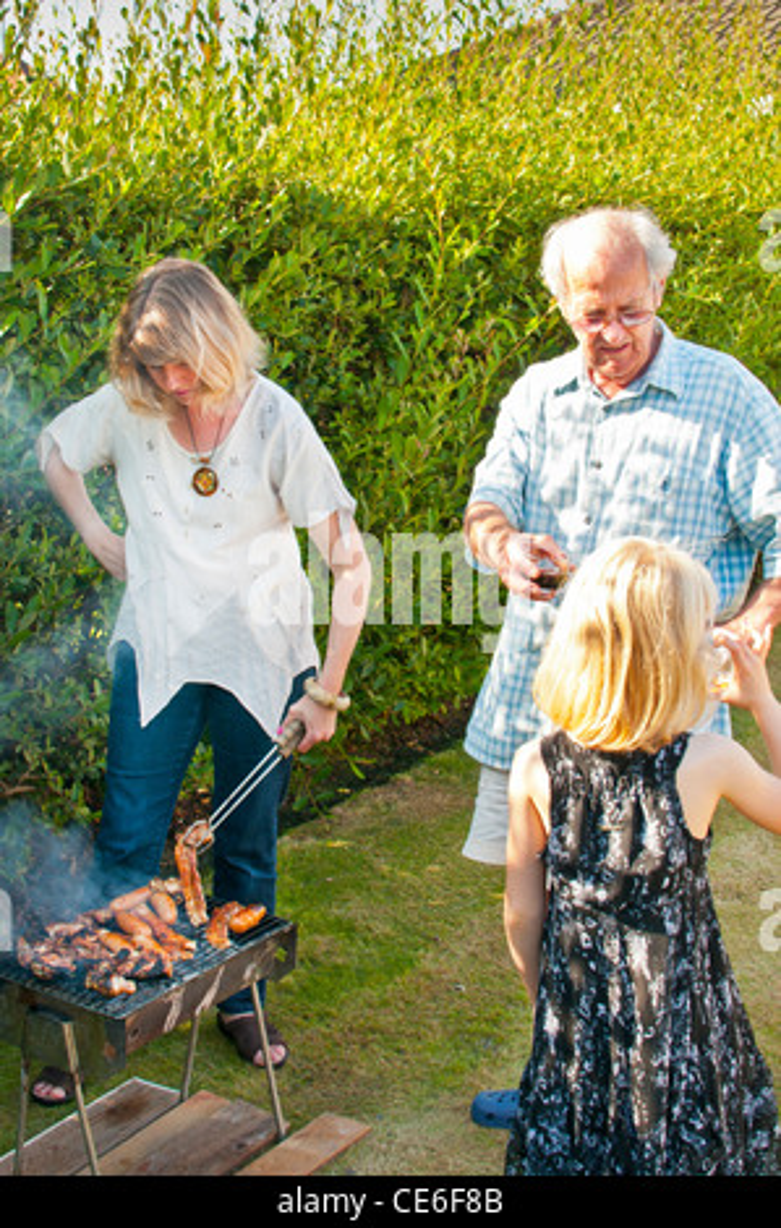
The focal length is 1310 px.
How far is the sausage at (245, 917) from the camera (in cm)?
296.7
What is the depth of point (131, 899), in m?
2.93
